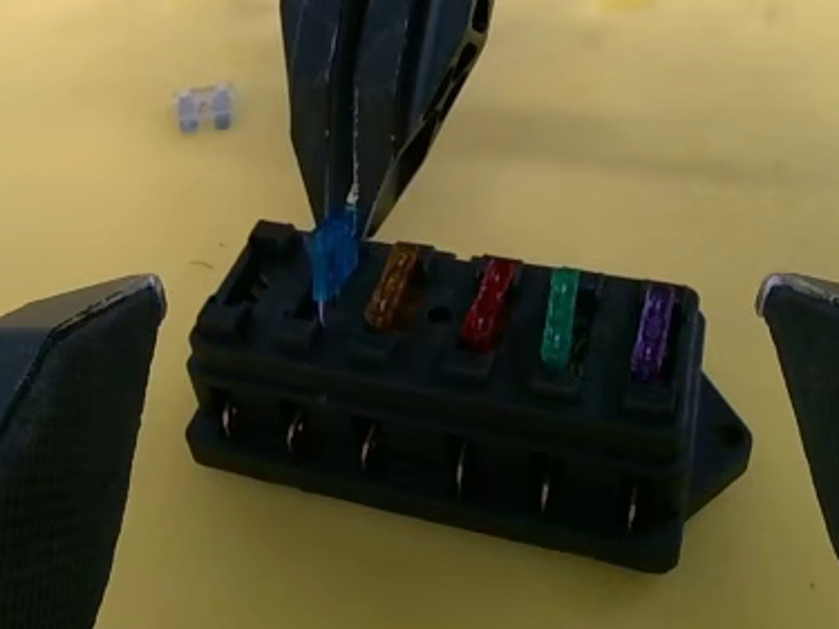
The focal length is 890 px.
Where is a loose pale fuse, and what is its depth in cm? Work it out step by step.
Pixel: (202, 108)
Edge pixels: (176, 112), (234, 106)
Size in the image = √((234 - 176)² + (112 - 106)²) = 58 px
Actual size ≈ 1.7 cm
Depth = focal length × actual size / size in the image = 890 × 1.7 / 58 = 26.1 cm
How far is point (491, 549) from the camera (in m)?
0.155
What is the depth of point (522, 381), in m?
0.145
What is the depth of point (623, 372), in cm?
14.6
